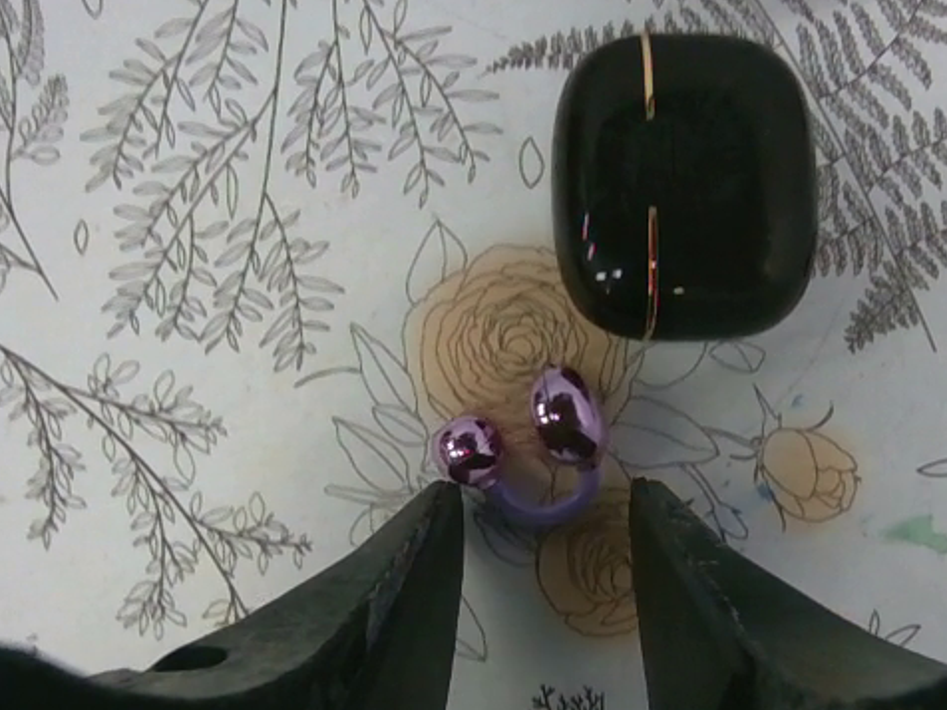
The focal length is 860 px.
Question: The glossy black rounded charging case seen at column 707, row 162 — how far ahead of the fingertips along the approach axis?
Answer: 3.8 centimetres

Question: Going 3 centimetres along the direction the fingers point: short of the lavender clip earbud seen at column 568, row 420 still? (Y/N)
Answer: N

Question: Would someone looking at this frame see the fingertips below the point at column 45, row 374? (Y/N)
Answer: Y

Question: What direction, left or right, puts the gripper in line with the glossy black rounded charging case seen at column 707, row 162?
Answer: right

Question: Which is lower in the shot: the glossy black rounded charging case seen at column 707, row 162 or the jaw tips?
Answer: the jaw tips

